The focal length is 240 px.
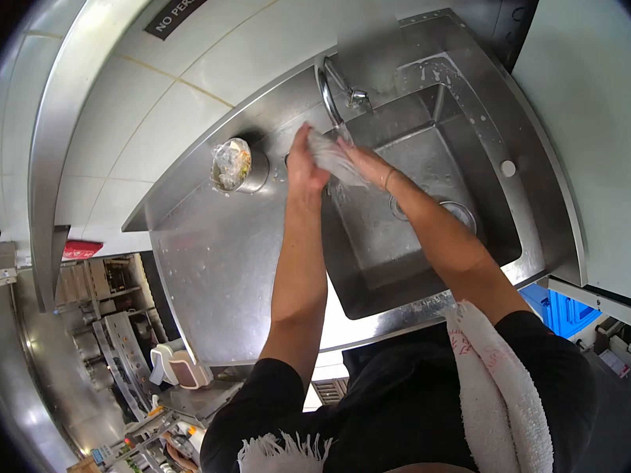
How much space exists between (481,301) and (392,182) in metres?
0.277

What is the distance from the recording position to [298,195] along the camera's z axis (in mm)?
440

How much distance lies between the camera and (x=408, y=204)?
42.4 centimetres

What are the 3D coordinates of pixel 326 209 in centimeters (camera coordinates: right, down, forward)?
(4.1, -10.1, 90.9)

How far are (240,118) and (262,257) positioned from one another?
41.0cm

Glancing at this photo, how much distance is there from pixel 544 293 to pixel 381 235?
0.745 metres

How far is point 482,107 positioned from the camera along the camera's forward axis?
1.464 feet

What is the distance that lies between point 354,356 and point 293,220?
18.44 inches

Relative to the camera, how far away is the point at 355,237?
2.937 feet

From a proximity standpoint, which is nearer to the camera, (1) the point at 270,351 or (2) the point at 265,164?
(1) the point at 270,351

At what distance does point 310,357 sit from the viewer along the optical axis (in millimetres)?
361

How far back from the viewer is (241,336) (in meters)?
0.778

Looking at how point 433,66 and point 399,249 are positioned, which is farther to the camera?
point 399,249

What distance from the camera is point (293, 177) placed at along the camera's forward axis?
44.1cm

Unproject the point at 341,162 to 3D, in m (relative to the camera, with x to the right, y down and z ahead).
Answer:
(0.051, -0.151, 0.480)

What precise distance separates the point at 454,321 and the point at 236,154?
0.639 metres

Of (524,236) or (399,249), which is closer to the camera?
(524,236)

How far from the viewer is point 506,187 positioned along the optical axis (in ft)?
1.485

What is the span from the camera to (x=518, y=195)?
17.32 inches

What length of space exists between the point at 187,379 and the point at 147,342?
1.340 metres

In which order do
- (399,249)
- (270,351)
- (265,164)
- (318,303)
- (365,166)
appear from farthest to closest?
(399,249) → (265,164) → (365,166) → (318,303) → (270,351)

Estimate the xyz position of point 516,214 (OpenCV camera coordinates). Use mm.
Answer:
(495, -58, 447)

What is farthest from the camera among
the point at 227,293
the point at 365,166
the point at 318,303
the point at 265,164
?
the point at 227,293
